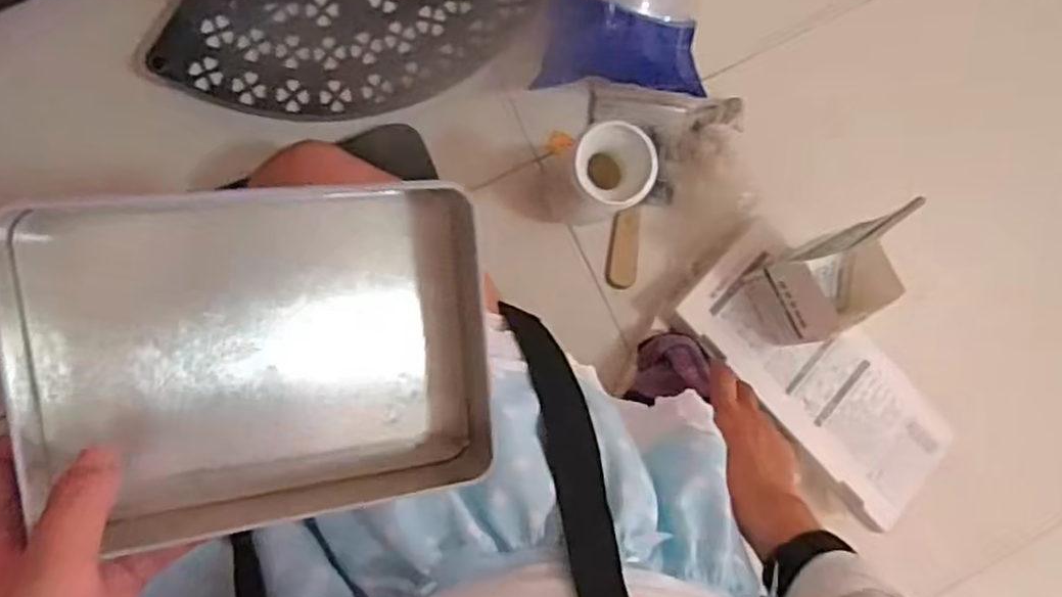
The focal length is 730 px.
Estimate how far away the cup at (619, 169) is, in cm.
56.8
